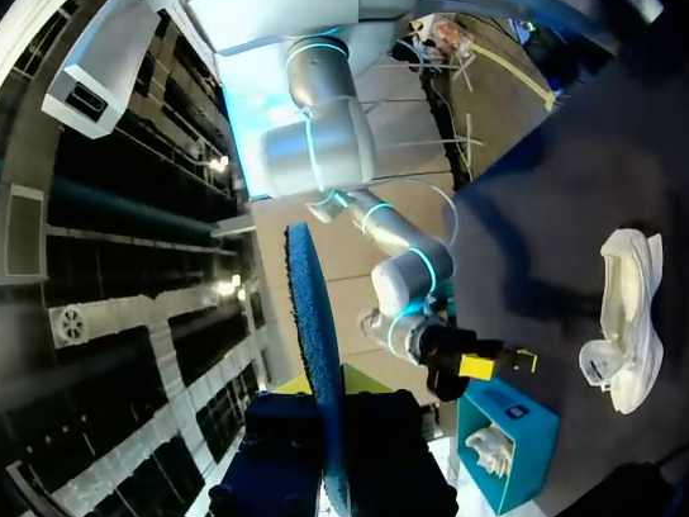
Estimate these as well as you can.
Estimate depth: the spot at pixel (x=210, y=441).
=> about 461.5 centimetres
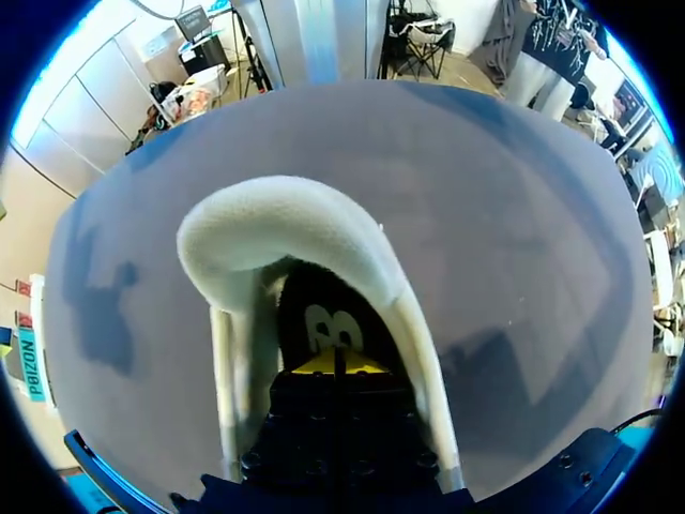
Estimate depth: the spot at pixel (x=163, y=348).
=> about 14.3 centimetres
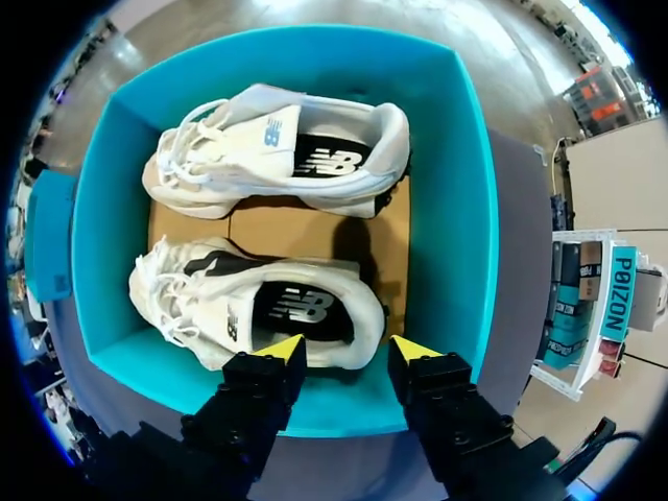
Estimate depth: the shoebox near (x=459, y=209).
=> about 14.5 centimetres
